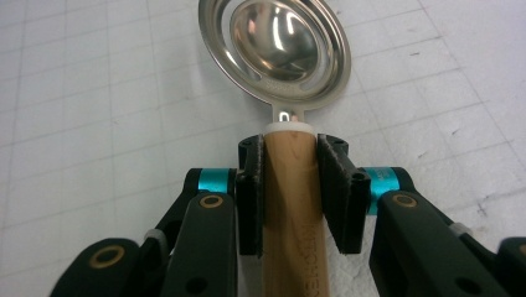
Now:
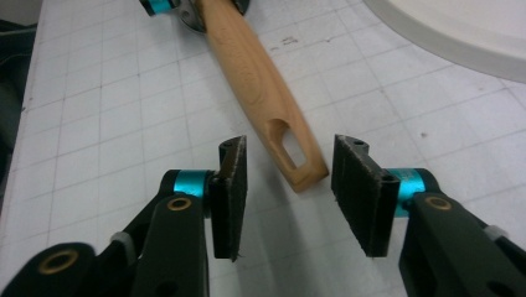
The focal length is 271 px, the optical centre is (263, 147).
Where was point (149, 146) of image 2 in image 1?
[113, 15]
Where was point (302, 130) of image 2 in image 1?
moved
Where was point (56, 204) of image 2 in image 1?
[25, 56]
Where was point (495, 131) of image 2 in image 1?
[391, 12]
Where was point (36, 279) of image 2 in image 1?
on the gripper
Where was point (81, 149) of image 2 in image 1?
[49, 15]
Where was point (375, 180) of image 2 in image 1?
on the gripper
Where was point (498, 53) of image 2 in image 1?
out of view
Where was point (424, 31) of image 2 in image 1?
out of view
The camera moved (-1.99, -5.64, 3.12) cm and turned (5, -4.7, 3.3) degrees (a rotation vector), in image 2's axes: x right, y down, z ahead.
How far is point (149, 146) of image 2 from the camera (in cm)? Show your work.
In image 1: (113, 15)
Lens distortion: small
Without the rotation = (113, 15) rotated by (-5, 4.7, -3.3) degrees = (139, 55)
Shift in y = 55 - 146 = -91 px
Pixels from centre = 55 - 147 = -92 px
Depth = (focal length * move down - pixels from centre * move ahead) / shift = (271 * (-5.64) - (-92) * 3.12) / (-91) = (-1528.44 - (-287.04)) / (-91) = -1241.4 / (-91) = 13.6 cm
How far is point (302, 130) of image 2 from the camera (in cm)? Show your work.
In image 1: it moved, so can't triangulate
Depth by eye ≈ 9.4 cm
